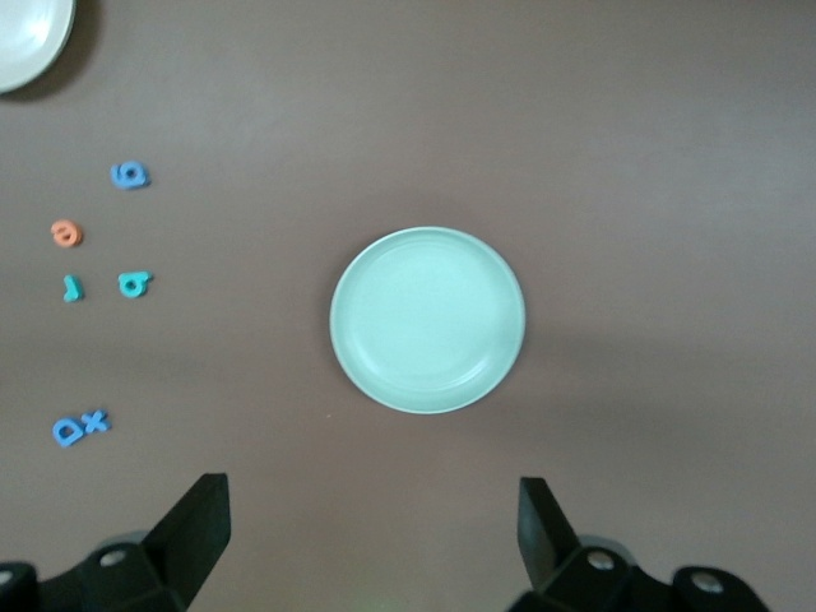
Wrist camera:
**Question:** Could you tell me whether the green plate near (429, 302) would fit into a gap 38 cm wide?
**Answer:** yes

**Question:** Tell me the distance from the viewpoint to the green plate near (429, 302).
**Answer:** 0.525 m

